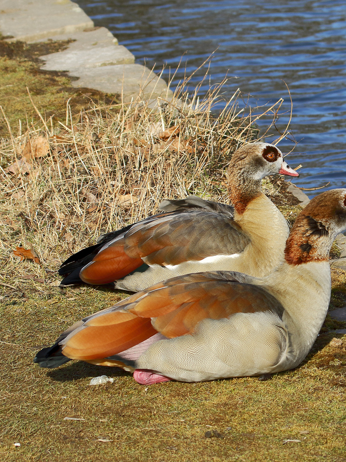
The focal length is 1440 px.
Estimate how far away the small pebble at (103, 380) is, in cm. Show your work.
Endpoints: (89, 383), (114, 379)
Real size ≈ 13.6 cm
Size in the image = √((114 − 89)² + (383 − 379)²) = 25 px
Depth = focal length × real size / size in the image = 1440 × 13.6 / 25 = 783.4 cm
